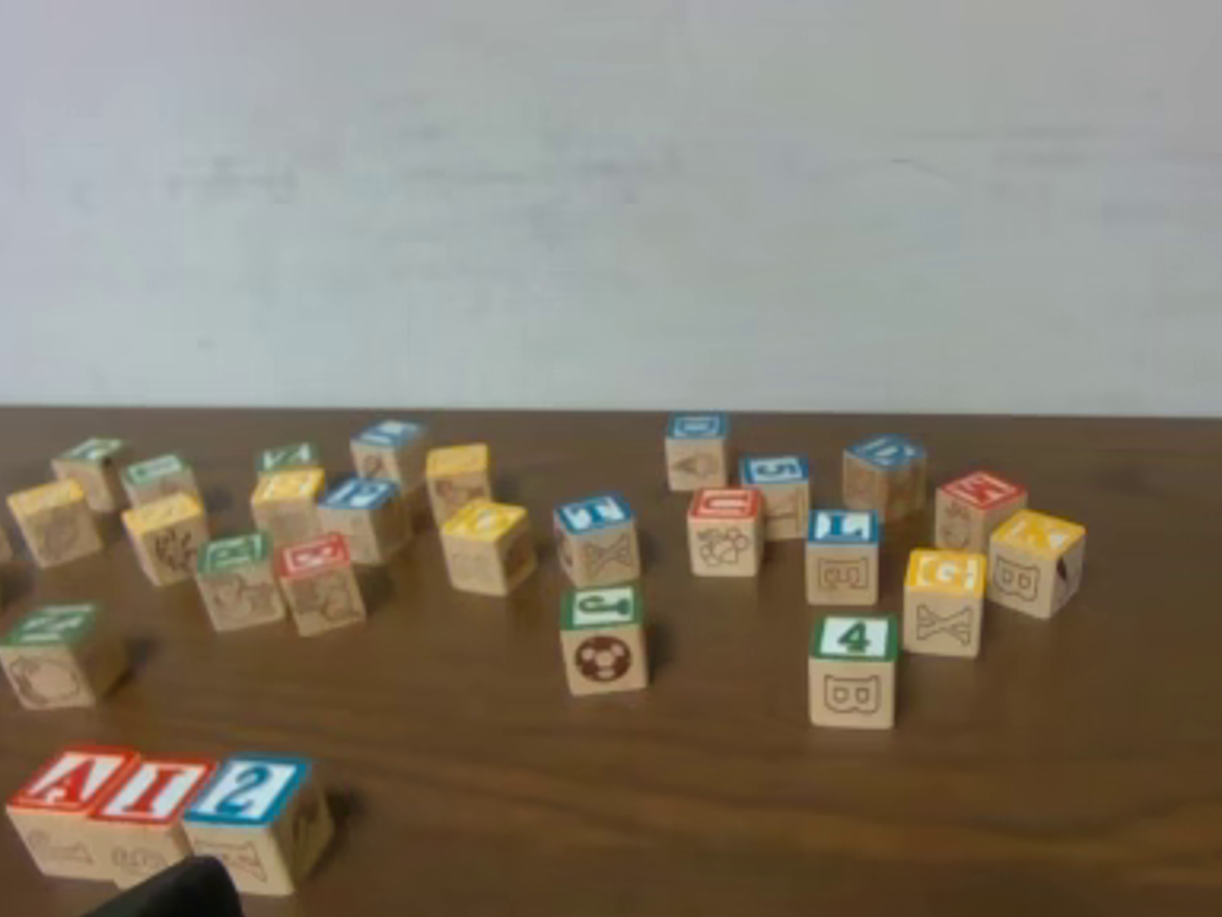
If the cube @ column 1035, row 542 were exchanged with the green block @ column 62, row 622, would the cube @ column 1035, row 542 have to travel rightward in the camera's view?
[A] yes
[B] no
Answer:
B
Measuring horizontal pixel position from the image's left edge, is the green block @ column 62, row 622 farther from that edge than the cube @ column 1035, row 542?
[A] yes
[B] no
Answer:
B
